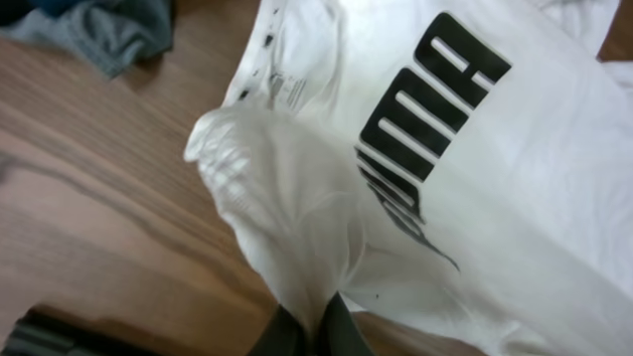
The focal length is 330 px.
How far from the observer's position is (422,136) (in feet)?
1.038

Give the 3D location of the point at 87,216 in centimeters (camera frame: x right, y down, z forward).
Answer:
(-20.1, 3.4, 28.3)

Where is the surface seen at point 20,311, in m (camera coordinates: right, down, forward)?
(-0.269, 0.121, 0.292)

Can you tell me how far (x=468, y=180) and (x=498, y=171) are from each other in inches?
1.34

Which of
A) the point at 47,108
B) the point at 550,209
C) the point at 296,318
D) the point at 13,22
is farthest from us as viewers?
the point at 550,209

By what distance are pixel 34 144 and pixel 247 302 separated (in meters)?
0.230

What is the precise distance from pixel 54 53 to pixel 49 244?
16.2cm

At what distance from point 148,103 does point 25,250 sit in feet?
0.560

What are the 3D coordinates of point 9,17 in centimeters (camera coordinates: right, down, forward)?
(-20.4, -10.7, 21.6)

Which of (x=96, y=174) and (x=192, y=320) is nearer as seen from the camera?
(x=96, y=174)

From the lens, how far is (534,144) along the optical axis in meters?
0.336

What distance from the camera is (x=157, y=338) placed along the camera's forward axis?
0.320 meters

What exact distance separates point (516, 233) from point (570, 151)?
10.3 centimetres

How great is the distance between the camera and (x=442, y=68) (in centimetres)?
30.4

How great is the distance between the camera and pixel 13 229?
276 millimetres

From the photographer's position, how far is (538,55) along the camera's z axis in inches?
12.48

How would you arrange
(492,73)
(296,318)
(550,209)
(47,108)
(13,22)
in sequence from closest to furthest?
(296,318) → (13,22) → (47,108) → (492,73) → (550,209)

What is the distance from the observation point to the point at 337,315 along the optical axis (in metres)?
0.070

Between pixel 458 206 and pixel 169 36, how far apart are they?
310 mm

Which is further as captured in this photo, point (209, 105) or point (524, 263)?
point (524, 263)

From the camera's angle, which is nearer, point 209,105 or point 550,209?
point 209,105

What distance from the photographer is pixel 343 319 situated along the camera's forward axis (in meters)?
0.069

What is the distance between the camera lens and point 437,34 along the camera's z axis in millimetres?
296
